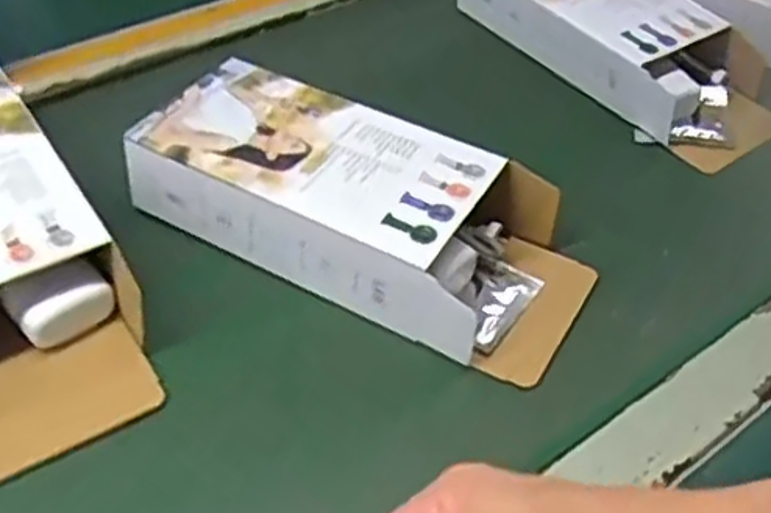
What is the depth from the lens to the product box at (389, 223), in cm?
51.9
